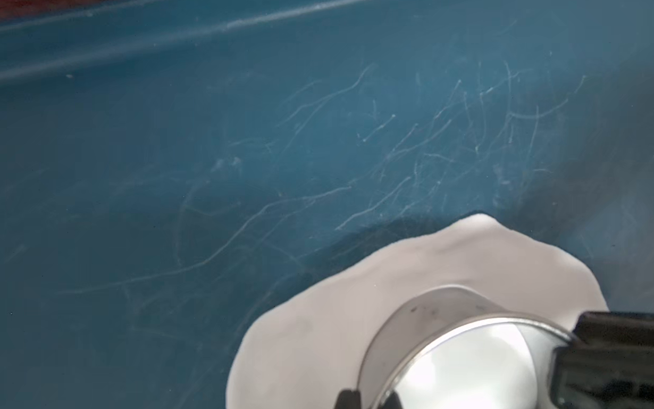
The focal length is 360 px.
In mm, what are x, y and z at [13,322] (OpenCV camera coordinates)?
(-87, 31, 115)

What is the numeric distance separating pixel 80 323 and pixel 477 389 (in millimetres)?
122

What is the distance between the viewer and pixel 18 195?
11.5 cm

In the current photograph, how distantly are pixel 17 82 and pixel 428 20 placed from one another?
0.423 feet

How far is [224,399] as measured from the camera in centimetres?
11.7

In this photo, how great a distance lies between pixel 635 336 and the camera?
3.14 inches

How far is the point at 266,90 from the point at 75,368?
9.5cm

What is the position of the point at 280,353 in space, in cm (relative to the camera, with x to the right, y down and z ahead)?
(-1.4, 4.4, 11.6)

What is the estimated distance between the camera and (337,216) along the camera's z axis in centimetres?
12.0

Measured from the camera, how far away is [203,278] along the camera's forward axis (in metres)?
0.117

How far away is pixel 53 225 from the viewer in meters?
0.116

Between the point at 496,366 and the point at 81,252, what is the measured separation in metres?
0.131

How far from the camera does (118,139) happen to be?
11.7cm

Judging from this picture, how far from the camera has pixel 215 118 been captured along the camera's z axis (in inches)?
4.68

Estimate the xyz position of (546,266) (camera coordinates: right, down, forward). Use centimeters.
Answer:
(8.1, 2.1, 12.2)

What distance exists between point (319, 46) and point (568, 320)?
0.126 meters

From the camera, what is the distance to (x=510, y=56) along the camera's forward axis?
12.6 cm

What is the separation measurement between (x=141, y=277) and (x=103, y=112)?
0.048 metres
